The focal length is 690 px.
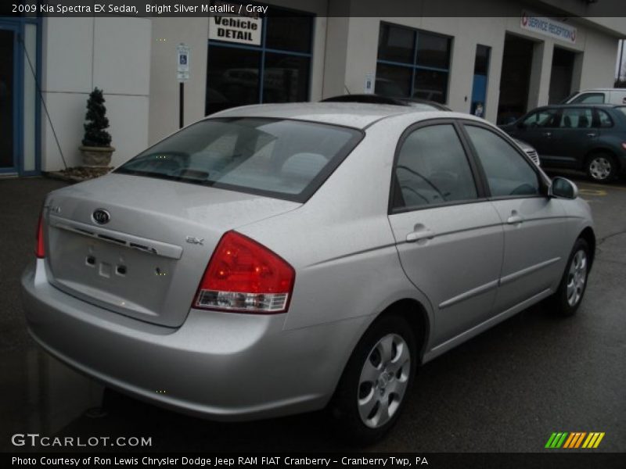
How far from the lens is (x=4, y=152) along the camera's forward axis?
994 cm

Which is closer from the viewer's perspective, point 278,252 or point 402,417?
point 278,252

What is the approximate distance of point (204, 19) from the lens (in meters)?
12.8

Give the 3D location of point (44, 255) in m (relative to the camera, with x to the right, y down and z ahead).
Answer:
(-1.35, 0.10, 3.46)

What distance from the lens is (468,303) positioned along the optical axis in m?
3.99

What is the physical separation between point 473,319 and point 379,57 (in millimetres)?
13489

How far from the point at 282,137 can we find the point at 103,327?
1.40 meters

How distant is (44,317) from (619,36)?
29506 mm

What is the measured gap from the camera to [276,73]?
1478cm

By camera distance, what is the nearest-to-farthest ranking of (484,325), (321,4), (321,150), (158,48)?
1. (321,150)
2. (484,325)
3. (158,48)
4. (321,4)

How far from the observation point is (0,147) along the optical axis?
32.4ft

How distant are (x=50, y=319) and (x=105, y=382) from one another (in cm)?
45

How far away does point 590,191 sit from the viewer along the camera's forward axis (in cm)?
1413

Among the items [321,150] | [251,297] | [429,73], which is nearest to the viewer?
[251,297]

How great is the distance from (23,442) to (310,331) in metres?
1.54

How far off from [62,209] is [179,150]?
2.75ft

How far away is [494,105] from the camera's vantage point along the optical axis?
21.5 meters

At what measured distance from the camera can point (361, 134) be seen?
3586mm

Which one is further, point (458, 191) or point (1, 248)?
point (1, 248)

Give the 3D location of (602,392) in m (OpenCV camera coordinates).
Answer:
(1.76, 0.96, 4.20)

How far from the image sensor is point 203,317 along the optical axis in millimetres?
2812

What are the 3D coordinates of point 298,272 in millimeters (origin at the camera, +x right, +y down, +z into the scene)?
(-60, 157, 2854)
